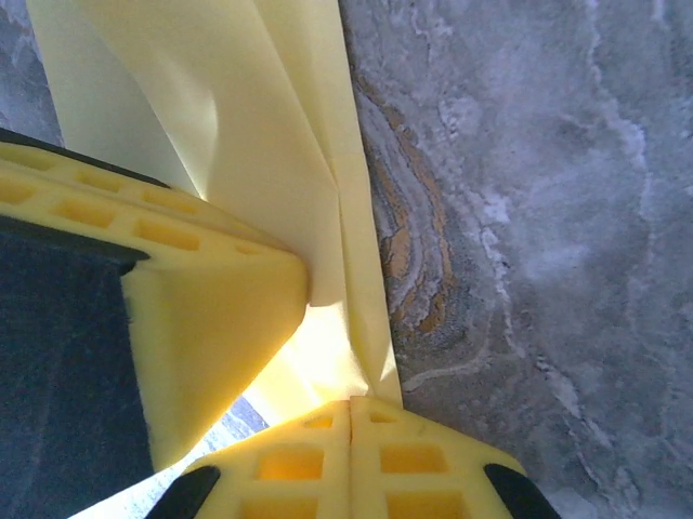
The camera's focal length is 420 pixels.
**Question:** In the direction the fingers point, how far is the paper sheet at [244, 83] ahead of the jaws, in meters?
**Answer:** 0.022

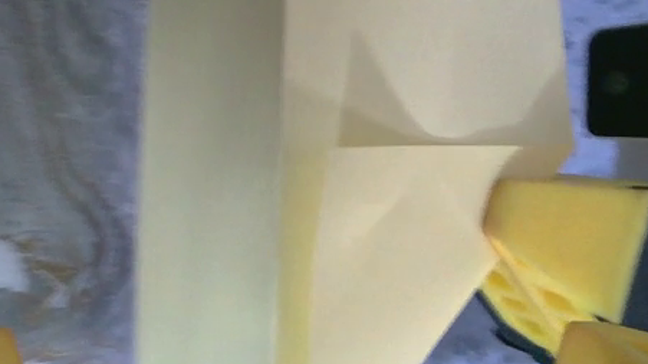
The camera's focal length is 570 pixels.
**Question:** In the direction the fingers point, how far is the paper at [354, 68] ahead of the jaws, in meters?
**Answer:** 0.053

